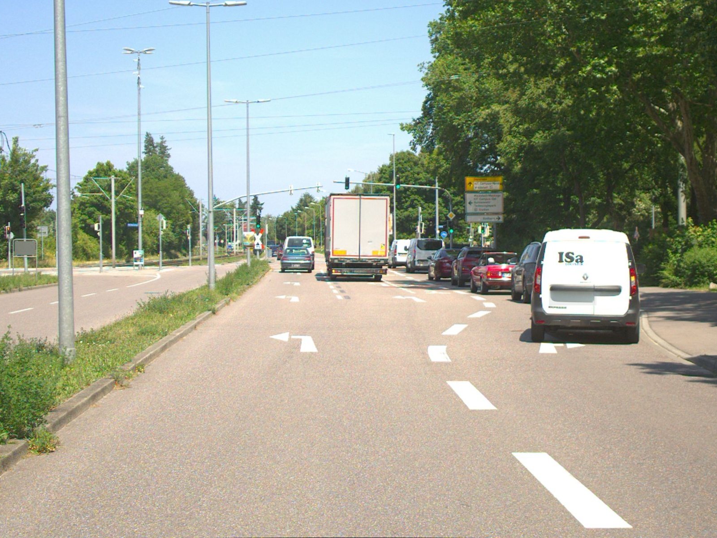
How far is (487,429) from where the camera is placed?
42.9 feet

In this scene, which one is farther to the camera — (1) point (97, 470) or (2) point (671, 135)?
(2) point (671, 135)

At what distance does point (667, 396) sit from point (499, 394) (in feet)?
5.89

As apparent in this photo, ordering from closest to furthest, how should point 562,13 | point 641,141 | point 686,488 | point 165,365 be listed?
1. point 686,488
2. point 165,365
3. point 562,13
4. point 641,141

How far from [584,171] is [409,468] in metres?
60.1

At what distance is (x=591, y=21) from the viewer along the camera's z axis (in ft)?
169

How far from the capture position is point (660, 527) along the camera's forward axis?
8558mm

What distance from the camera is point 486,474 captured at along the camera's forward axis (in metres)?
10.5

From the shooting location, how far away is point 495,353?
2214 centimetres

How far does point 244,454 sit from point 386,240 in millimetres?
54348

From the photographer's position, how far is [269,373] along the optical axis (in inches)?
727

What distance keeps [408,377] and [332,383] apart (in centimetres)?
136

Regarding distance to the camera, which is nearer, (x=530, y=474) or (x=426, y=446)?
(x=530, y=474)

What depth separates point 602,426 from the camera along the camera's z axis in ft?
44.1

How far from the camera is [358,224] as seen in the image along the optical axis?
65510 mm

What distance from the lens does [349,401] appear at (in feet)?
49.9

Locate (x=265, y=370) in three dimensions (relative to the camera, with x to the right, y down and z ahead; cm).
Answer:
(-114, 125, 1895)

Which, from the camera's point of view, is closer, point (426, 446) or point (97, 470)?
point (97, 470)

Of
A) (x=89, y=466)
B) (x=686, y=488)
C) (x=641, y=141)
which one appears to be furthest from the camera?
(x=641, y=141)

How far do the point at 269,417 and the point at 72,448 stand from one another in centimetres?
264

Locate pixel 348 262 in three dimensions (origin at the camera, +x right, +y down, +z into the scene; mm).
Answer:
(-412, -275, 65638)

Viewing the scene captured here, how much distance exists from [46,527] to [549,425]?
19.8 feet

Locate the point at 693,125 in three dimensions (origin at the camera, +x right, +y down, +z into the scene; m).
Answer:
(12.63, -5.39, 58.14)
